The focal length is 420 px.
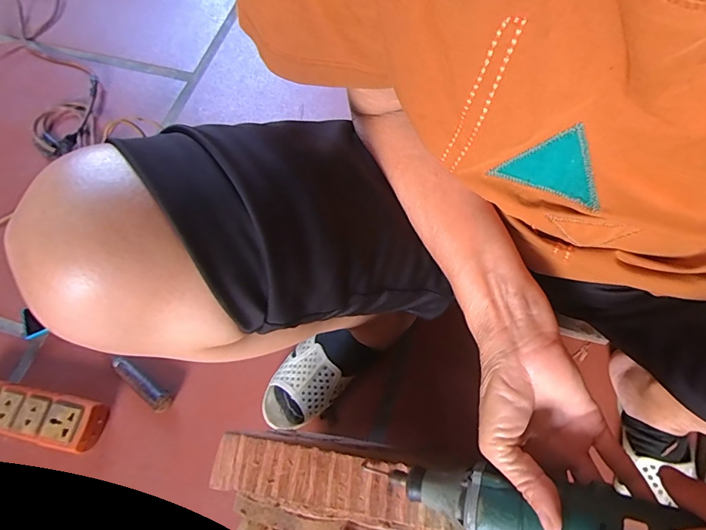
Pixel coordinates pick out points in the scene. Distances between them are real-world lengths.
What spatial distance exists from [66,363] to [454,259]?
2.088 ft

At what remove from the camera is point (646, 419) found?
17.73 inches

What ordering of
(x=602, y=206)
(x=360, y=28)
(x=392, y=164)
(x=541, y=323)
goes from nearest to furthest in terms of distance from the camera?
(x=360, y=28)
(x=602, y=206)
(x=541, y=323)
(x=392, y=164)

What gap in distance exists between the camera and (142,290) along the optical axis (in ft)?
0.662

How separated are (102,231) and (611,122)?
0.261 meters

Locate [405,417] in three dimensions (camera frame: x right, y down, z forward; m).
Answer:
(0.072, 0.202, 0.553)

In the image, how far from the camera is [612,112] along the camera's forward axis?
0.217 m

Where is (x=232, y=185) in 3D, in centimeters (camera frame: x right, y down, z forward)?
(-6.1, -4.1, 22.2)

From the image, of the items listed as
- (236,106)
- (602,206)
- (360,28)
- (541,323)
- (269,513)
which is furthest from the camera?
(236,106)

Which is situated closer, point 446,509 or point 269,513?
point 446,509

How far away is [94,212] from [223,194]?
0.055 metres

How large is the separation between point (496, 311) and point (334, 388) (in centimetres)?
30.5

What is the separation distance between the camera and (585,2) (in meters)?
0.170

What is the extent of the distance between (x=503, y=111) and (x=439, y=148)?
0.054 m

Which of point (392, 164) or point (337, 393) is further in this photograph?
point (337, 393)

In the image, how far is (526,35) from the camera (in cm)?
18.6

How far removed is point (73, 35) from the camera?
906 mm

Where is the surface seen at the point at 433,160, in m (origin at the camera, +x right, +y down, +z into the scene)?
(0.060, -0.077, 0.304)

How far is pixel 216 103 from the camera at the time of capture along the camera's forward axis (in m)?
0.799

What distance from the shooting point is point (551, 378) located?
26.8cm

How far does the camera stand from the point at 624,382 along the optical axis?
1.593 ft

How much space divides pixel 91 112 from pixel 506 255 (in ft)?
2.694

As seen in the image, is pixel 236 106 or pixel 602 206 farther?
pixel 236 106
